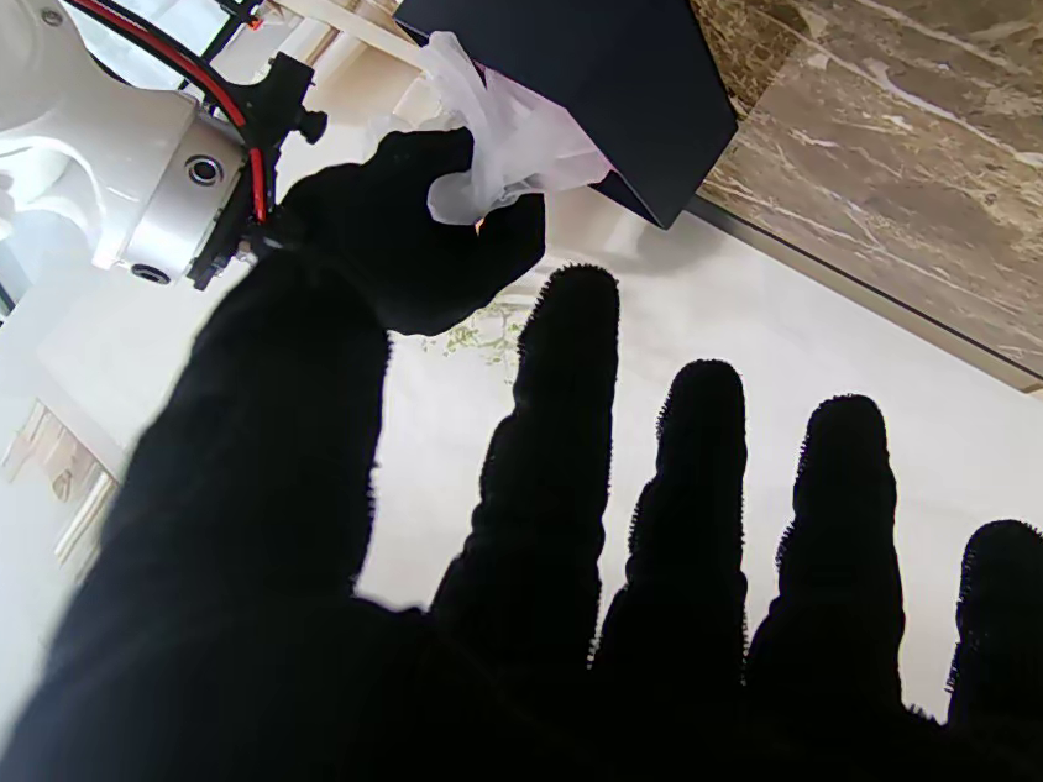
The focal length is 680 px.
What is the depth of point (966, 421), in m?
0.548
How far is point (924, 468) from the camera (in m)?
0.551
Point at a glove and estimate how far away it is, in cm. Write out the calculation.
Pixel: (424, 267)
Endpoints: (350, 164), (495, 295)
Span in pixels = √((495 - 350)² + (295 - 164)²) = 195 px
Physical span ≈ 9.4 cm
Depth = focal length × physical span / span in pixels = 680 × 9.4 / 195 = 32.8 cm
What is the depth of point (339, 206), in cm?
31.6
